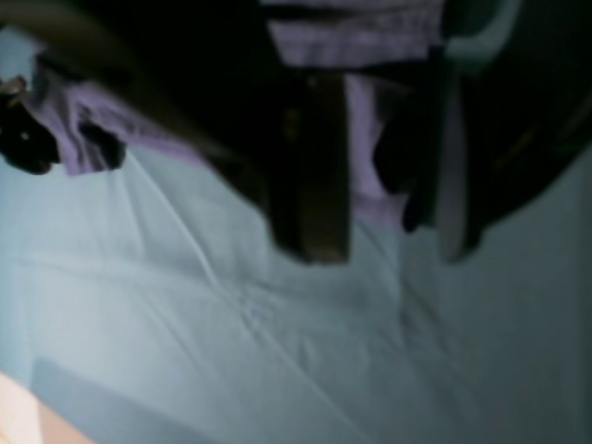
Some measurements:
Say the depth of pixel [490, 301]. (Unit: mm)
238 mm

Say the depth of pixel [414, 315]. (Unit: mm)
281 mm

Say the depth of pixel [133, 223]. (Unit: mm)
562 mm

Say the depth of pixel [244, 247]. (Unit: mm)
416 mm

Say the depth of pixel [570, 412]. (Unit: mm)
215 mm

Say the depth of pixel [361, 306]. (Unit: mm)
314 mm

